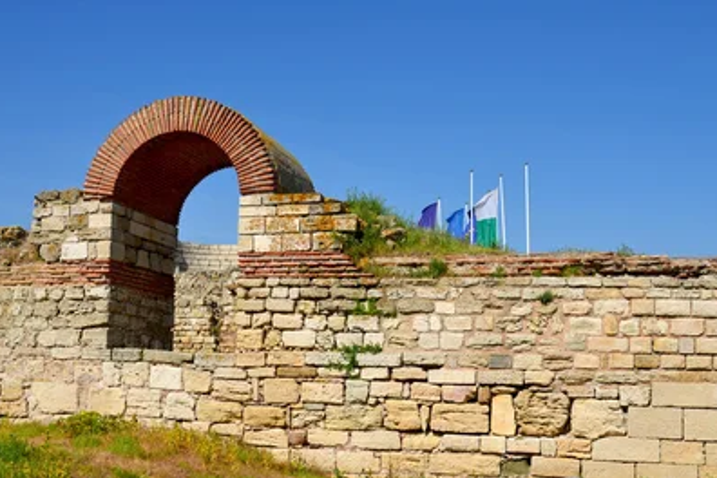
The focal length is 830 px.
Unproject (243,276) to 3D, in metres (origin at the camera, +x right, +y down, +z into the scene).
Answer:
(-1.51, 0.49, 10.85)

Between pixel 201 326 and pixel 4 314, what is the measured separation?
5914 millimetres

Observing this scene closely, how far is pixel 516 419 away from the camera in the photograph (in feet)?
31.6

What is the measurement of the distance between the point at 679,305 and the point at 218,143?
241 inches

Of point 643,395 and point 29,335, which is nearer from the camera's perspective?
point 643,395

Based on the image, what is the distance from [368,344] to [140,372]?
3.18 metres

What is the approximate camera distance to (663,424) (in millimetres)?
9253

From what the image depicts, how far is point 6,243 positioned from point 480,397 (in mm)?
8015

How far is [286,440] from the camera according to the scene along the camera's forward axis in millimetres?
10273

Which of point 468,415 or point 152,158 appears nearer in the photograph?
point 468,415

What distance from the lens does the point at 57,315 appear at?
11556 millimetres

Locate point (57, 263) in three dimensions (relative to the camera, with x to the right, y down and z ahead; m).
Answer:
(-4.32, 0.35, 11.75)

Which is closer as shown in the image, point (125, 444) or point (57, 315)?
point (125, 444)

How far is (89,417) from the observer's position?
10584 mm

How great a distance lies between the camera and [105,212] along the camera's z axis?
11588mm

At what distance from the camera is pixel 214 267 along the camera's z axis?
2718 centimetres

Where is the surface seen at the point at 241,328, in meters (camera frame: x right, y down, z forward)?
(-1.52, 1.17, 10.69)

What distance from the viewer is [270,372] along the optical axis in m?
10.5

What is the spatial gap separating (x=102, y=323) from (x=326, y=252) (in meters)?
3.35

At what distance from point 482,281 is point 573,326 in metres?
1.17

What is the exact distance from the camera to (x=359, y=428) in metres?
10.1
